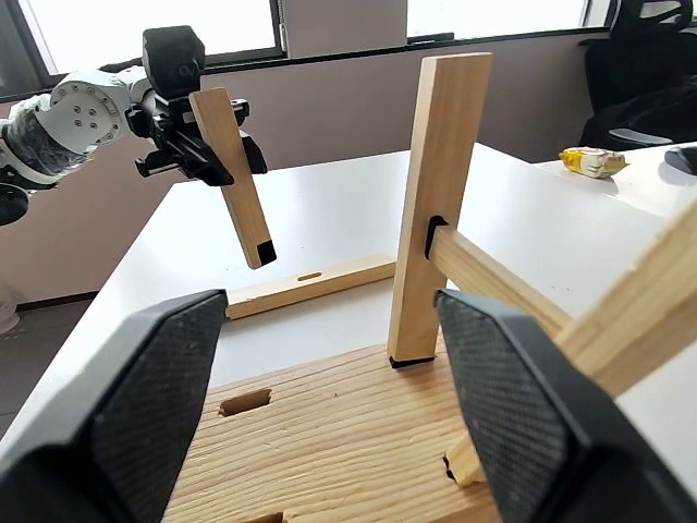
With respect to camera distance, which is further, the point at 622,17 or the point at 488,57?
the point at 622,17

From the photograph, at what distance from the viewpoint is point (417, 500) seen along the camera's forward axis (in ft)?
0.623

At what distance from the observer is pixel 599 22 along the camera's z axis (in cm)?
141.9

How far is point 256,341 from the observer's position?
13.53 inches

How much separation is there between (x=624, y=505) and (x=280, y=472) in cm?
20.2

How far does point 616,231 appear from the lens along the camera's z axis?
0.450m

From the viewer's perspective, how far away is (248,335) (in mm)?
353

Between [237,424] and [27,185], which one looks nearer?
[237,424]

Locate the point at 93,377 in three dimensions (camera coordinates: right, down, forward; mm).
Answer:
(-45, 18, 61)

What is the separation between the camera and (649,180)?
0.575m

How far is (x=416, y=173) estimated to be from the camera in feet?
0.674

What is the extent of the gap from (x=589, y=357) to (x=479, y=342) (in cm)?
6.1

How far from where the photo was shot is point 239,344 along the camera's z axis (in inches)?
13.51

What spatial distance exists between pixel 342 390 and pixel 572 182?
0.603 m

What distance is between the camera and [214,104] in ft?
0.744

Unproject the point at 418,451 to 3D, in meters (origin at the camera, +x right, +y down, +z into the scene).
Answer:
(0.052, 0.109, 0.212)

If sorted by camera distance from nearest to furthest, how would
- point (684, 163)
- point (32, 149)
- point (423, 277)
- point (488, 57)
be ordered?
point (488, 57), point (423, 277), point (32, 149), point (684, 163)

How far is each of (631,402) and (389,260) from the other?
0.254m

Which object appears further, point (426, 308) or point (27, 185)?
point (27, 185)

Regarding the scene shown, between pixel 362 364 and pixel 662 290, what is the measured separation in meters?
0.206

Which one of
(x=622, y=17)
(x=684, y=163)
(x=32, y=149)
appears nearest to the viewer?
(x=32, y=149)

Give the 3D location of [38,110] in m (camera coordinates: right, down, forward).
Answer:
(-0.276, -0.157, 0.300)

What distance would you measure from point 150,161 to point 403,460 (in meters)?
0.284
